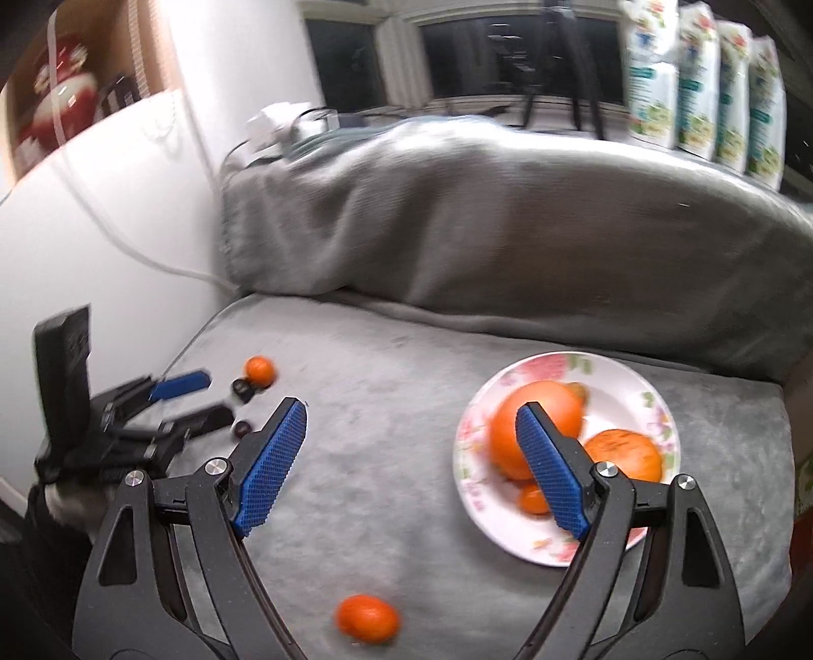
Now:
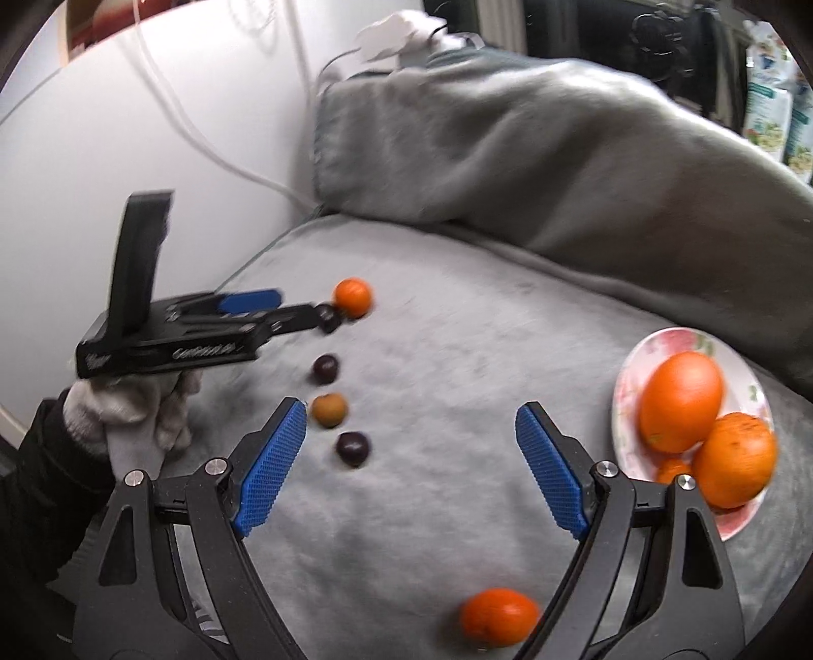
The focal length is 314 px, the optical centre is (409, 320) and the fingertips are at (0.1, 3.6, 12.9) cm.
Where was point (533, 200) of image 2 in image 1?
[396, 261]
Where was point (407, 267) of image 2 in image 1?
[304, 337]
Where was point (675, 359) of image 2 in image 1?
[525, 389]
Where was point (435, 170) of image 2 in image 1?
[314, 249]
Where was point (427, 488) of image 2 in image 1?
[314, 518]
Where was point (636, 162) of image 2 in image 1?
[471, 208]
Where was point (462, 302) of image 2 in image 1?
[344, 364]
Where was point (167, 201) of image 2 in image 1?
[86, 316]
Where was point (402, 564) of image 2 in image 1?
[299, 576]
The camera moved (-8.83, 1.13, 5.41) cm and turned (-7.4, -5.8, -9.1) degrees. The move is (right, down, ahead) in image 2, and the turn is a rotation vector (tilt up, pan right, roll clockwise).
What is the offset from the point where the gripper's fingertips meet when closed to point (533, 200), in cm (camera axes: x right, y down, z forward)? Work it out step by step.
Same point in image 1: (396, 261)
Lens distortion: too large to triangulate
Depth ≈ 27.5 cm
Right of the camera ≈ 12.2 cm
Down from the camera ≈ -11.8 cm
Offset = (right, down, depth) - fingertips = (12.2, -11.8, 27.5) - (0.1, 3.6, 12.9) = (12.1, -15.4, 14.6) cm
Would the fingertips close on that exact spot? no
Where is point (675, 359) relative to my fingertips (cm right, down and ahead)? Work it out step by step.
Same point in image 1: (525, 389)
Lens distortion: too large to triangulate
Depth ≈ 15.2 cm
Right of the camera ≈ 17.8 cm
Down from the camera ≈ 2.6 cm
Offset = (right, down, depth) - fingertips = (17.8, 2.6, 15.2) - (0.1, 3.6, 12.9) = (17.7, -1.0, 2.3) cm
Would the fingertips close on that exact spot? no
